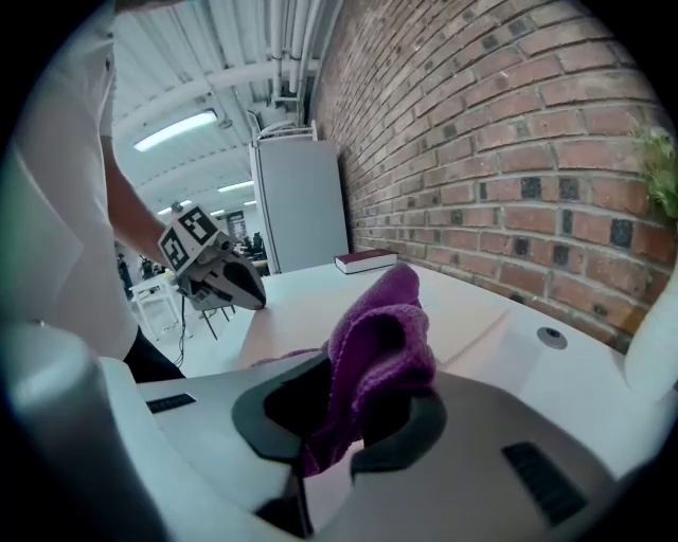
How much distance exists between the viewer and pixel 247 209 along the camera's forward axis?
153.65 inches

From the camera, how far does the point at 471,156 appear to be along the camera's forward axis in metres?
0.268

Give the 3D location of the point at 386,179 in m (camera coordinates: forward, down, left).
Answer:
(0.638, -0.412, -0.205)

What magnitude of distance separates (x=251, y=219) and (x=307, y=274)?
4321 mm

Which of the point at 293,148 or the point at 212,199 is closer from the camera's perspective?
the point at 293,148

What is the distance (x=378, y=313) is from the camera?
0.265 ft

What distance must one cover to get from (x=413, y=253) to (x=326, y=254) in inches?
26.09

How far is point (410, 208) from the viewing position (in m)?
0.544

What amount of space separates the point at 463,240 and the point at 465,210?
3.24 inches

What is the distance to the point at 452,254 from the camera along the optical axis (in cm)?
41.0

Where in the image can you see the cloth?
(380, 328)

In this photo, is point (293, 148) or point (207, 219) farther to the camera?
point (293, 148)

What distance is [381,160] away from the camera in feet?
2.058

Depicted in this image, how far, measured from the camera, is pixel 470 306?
26.9 cm

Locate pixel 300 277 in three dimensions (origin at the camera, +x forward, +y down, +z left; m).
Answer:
(0.628, 0.025, 0.160)

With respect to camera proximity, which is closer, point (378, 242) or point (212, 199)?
point (378, 242)

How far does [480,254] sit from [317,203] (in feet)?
3.127

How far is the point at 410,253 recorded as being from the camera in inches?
23.78
